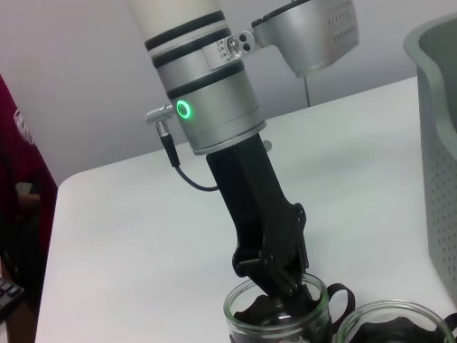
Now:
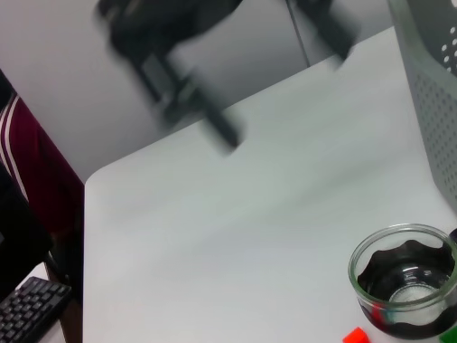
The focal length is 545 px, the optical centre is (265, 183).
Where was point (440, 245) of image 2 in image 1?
[432, 329]
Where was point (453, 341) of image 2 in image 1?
out of view
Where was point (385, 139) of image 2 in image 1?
[381, 198]
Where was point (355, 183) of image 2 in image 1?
[346, 239]
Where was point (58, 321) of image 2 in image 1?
[3, 323]
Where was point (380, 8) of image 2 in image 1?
[389, 60]
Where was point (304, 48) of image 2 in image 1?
[307, 84]
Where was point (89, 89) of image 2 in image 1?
[82, 88]
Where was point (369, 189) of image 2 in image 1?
[360, 249]
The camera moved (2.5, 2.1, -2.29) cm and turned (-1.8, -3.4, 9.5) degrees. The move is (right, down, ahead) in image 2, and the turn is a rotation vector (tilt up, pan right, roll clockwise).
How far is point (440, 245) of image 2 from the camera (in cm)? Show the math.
Same point in image 1: (432, 329)
Lens distortion: small
Corrected for the turn = (432, 329) rotated by (1.8, 3.4, -9.5) degrees = (488, 281)
Disparity in x = 488 − 440 = 48 px
Pixels from centre = 488 − 265 = 223 px
Depth = (focal length × move right − pixels from centre × move ahead) / disparity = (545 × 2.5 − 223 × (-2.29)) / 48 = (1362.5 − (-510.67)) / 48 = 1873.17 / 48 = 39.0 cm
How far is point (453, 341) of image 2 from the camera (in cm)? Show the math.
Same point in image 1: out of view, so can't triangulate
Depth by eye ≈ 35.5 cm
